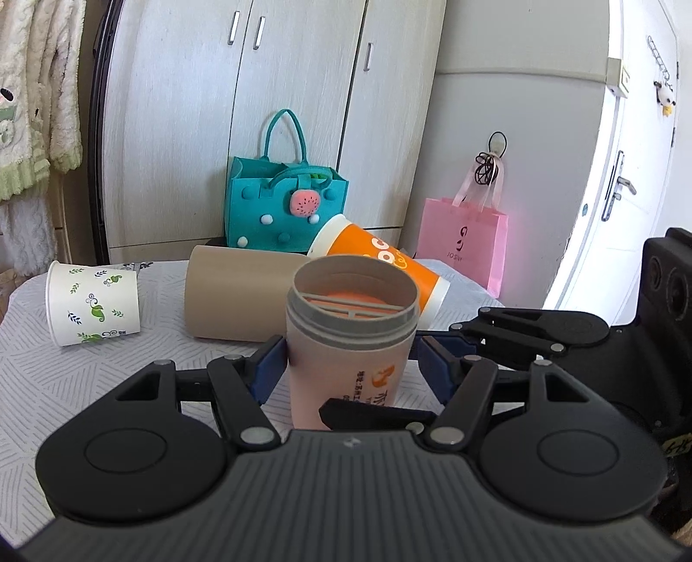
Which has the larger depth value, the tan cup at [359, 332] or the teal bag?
the teal bag
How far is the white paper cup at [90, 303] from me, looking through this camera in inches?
7.2 inches
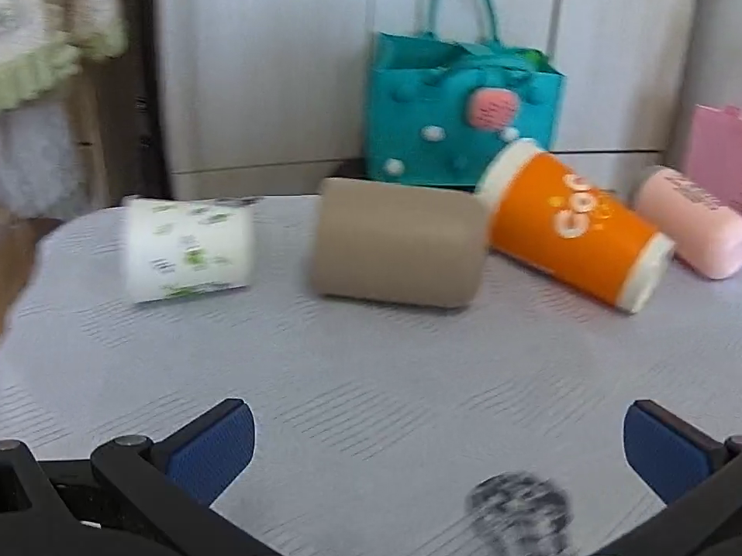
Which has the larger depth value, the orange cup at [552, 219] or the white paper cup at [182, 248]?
the orange cup
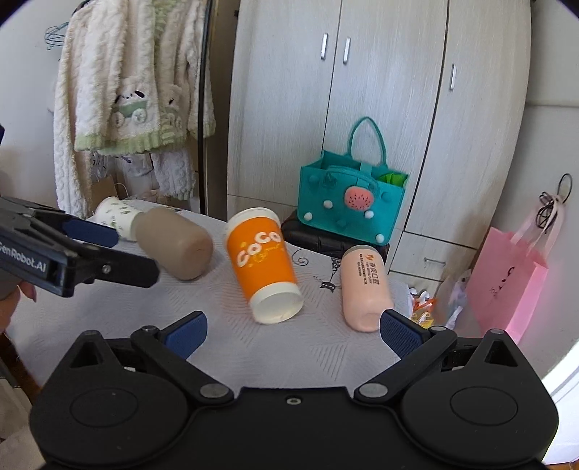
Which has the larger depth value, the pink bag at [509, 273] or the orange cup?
the pink bag
